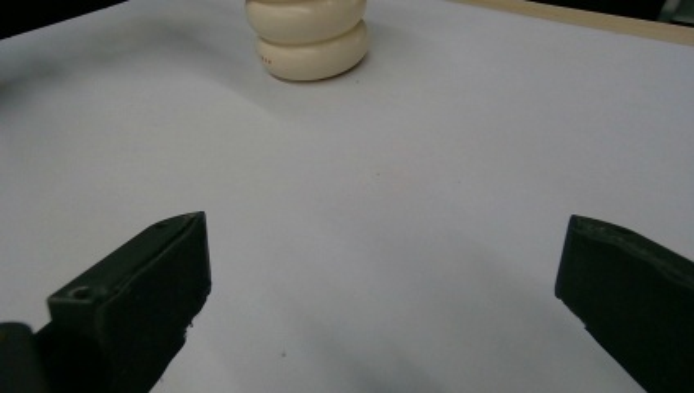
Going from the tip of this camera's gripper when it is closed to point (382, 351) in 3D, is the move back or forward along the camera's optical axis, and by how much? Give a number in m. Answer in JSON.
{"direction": "forward", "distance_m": 0.038}

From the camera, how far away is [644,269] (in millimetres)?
64

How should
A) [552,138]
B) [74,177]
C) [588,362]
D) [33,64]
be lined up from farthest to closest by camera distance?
[33,64], [74,177], [552,138], [588,362]

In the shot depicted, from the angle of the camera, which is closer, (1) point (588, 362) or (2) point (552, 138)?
(1) point (588, 362)

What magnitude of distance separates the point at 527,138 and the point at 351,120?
0.12 meters

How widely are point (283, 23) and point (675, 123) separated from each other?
10.83 inches

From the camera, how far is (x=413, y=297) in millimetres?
166

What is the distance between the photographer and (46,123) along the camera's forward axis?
31.1 centimetres

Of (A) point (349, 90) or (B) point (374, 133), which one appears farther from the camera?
(A) point (349, 90)

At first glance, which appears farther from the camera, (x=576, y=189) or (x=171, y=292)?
(x=576, y=189)

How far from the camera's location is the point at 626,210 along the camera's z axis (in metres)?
0.18

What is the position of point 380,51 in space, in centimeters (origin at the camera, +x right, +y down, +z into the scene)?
(3.3, -13.9, 33.7)

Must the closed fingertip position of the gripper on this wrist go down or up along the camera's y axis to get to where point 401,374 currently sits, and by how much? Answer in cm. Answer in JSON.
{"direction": "down", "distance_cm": 6.3}

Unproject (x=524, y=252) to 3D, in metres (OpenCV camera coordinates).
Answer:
(0.088, 0.027, 0.175)

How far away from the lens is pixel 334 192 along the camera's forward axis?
0.715ft

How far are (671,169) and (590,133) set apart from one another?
47 millimetres

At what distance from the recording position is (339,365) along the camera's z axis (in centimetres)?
14.9

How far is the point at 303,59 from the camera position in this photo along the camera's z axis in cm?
28.9

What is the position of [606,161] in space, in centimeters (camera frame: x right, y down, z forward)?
(15.5, -2.2, 21.0)

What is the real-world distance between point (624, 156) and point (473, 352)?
159mm

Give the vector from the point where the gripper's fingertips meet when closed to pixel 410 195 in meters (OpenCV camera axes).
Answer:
(0.029, -0.009, 0.097)

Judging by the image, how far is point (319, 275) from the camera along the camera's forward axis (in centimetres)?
17.9

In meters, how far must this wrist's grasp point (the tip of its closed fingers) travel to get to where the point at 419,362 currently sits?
0.07

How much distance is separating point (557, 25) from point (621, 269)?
1.170 ft

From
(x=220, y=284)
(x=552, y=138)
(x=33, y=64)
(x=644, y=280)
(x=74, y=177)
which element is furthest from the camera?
(x=33, y=64)

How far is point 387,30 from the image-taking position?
1.206ft

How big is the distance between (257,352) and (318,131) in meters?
0.16
